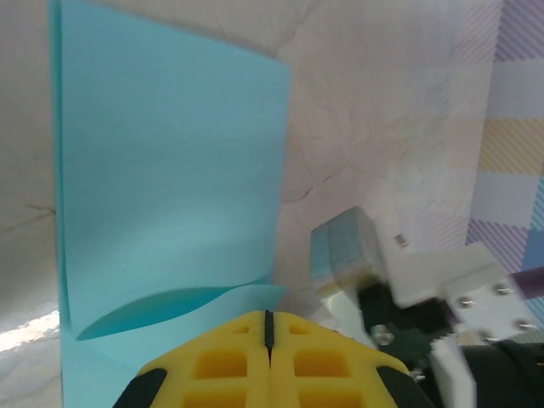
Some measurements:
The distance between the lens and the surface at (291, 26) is 158 mm.
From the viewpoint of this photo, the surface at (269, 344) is 71 mm away.
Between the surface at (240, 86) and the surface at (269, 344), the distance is 107 mm.
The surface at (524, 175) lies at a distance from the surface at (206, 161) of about 586 mm.
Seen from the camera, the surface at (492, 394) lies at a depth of 127 mm.
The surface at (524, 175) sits 527 mm from the camera.
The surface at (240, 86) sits 141 mm from the camera.
